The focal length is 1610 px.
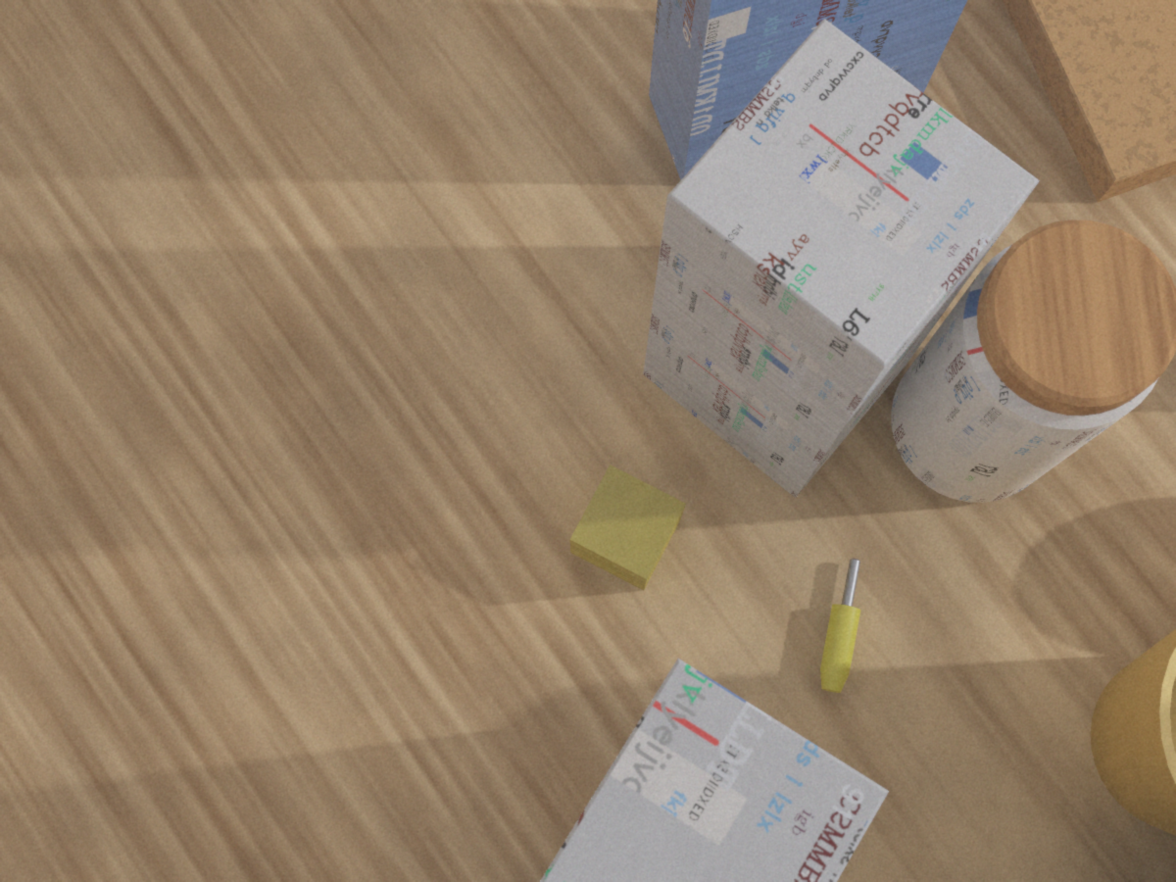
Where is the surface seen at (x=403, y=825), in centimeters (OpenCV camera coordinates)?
(-6.5, 13.6, 57.0)

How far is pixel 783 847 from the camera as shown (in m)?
0.369

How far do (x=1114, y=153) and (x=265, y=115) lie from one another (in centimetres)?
32.4

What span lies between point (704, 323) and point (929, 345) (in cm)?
9.0

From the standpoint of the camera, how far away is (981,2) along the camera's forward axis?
2.103 feet

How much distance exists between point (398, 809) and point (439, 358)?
0.545 ft

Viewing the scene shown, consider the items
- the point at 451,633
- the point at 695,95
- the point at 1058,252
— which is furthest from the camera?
the point at 451,633

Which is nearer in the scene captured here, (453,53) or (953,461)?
(953,461)

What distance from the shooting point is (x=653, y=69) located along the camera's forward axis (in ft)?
1.984

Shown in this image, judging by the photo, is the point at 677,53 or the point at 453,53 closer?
the point at 677,53

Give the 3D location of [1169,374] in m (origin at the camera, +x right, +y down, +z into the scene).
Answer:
(0.219, -0.025, 0.607)

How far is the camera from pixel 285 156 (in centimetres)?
62.6

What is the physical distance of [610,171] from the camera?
0.625 meters

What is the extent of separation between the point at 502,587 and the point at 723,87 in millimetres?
194

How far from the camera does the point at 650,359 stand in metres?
0.580

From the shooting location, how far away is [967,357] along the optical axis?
0.482 m

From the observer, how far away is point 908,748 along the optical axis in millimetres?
576
